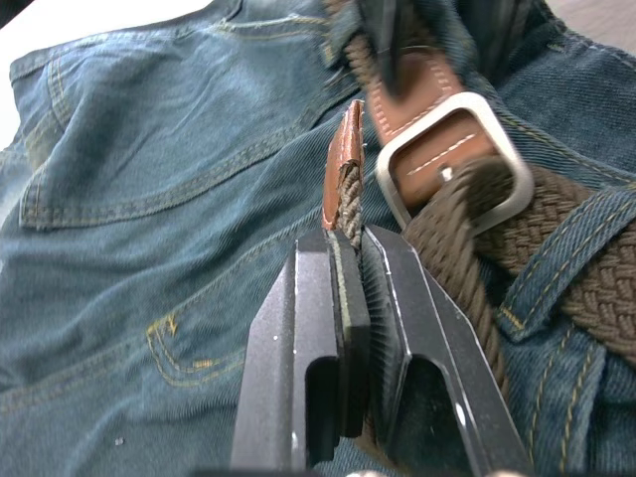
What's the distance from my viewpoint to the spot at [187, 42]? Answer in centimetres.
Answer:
Roughly 21.5 cm
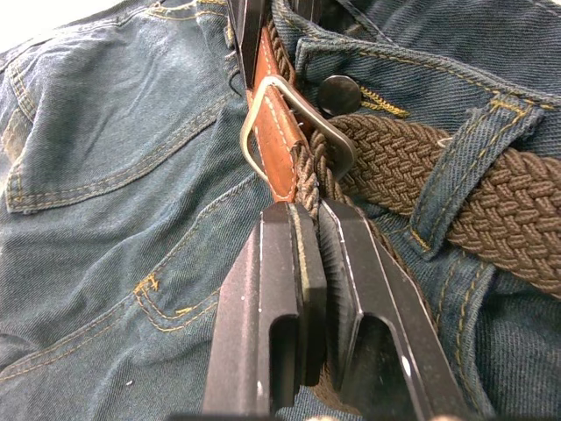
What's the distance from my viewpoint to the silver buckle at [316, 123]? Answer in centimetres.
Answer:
Roughly 9.8 cm
